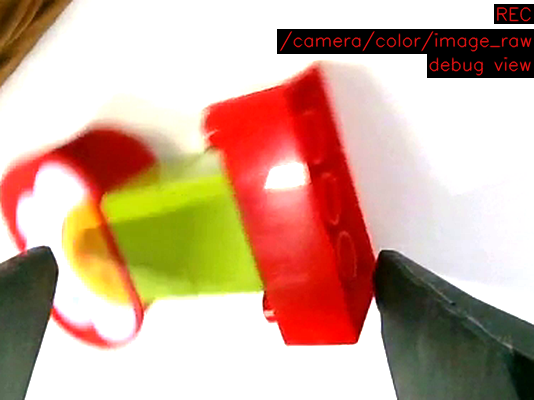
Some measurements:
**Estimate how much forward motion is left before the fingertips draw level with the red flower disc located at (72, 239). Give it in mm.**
7 millimetres.

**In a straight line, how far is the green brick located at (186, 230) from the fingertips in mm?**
15 millimetres.

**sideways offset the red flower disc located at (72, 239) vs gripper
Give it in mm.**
Left 39 millimetres.

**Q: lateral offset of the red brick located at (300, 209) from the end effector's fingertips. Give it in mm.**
Right 20 millimetres.

